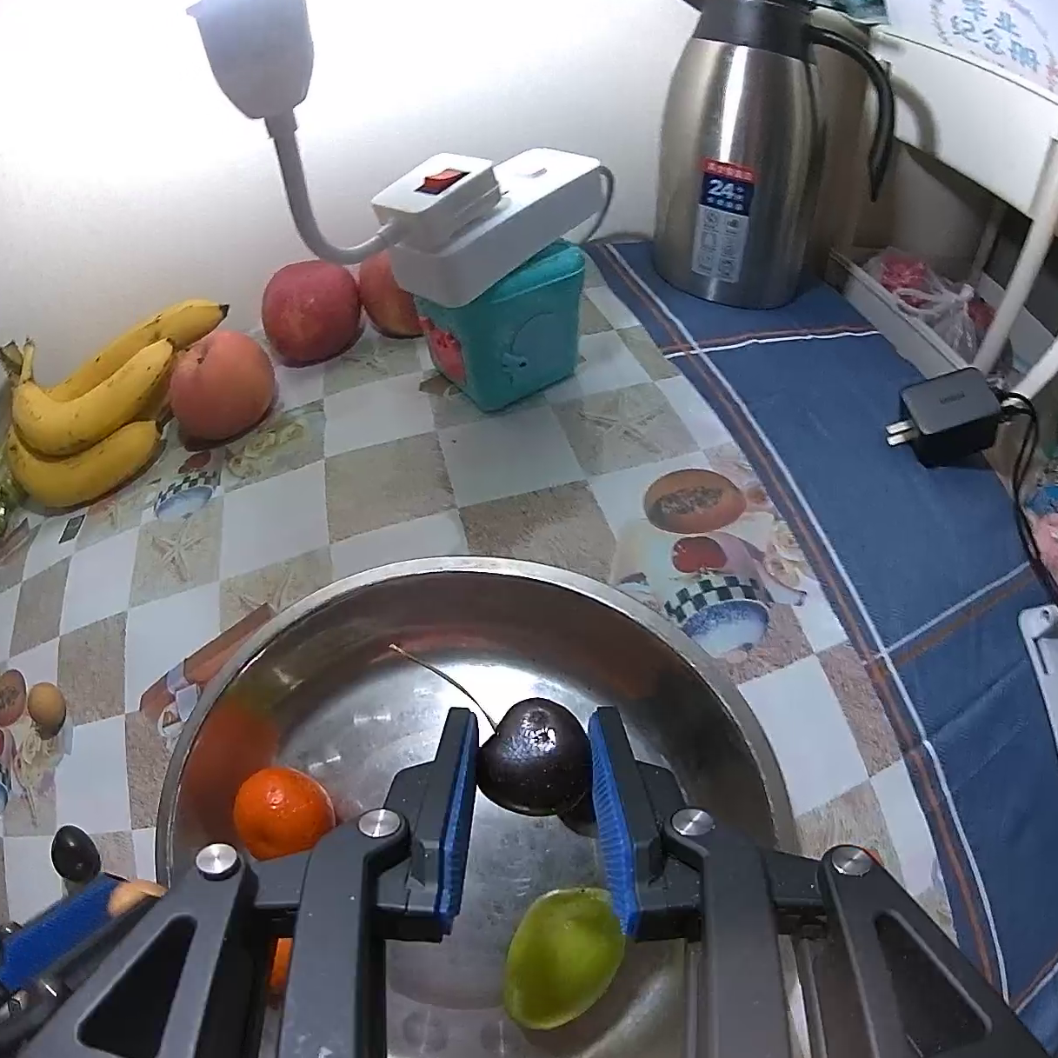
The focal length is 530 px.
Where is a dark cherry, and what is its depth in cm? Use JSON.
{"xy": [536, 759], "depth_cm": 11.2}
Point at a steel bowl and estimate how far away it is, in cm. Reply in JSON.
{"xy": [319, 696], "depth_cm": 21.1}
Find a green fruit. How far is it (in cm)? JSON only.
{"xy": [570, 944], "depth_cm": 13.7}
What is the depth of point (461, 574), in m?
0.206
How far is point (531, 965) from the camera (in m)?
0.136
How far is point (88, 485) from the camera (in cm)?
27.5
